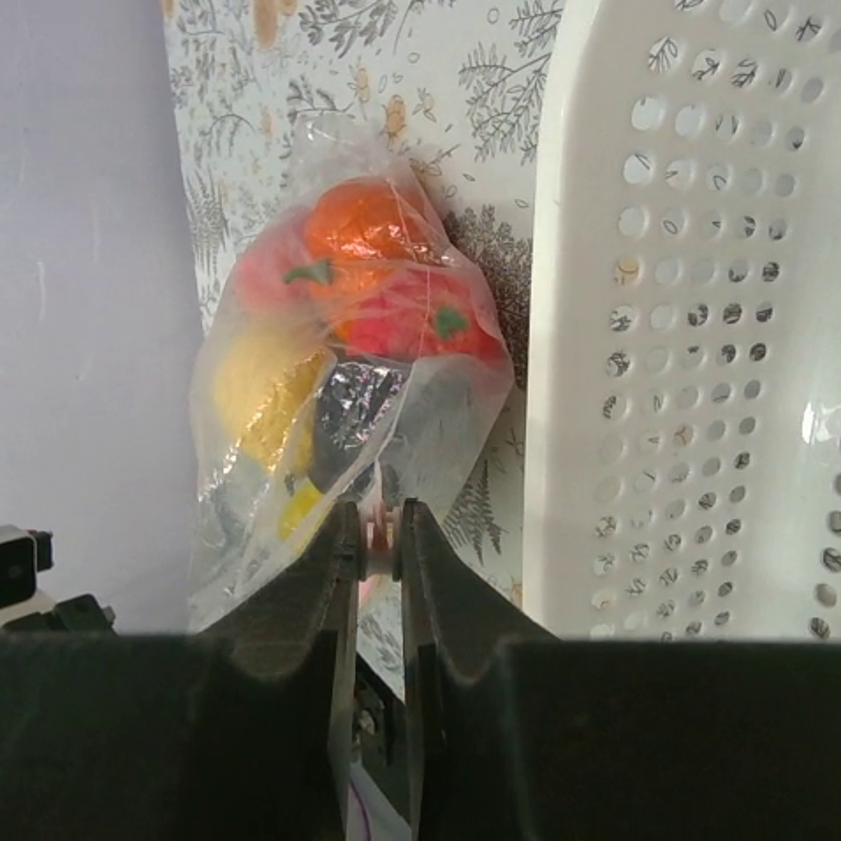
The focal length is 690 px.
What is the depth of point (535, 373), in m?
0.171
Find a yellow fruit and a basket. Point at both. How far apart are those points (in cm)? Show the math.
Yellow fruit: at (266, 379), depth ≈ 33.4 cm
Basket: at (738, 453), depth ≈ 20.1 cm
Difference in the image plane ≈ 16.4 cm
Depth difference = 33.4 − 20.1 = 13.3 cm
Straight-line distance = √(difference in the image plane² + depth difference²) = √(16.4² + 13.3²) = 21.1 cm
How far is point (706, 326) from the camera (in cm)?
18.1
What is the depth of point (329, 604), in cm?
8.8
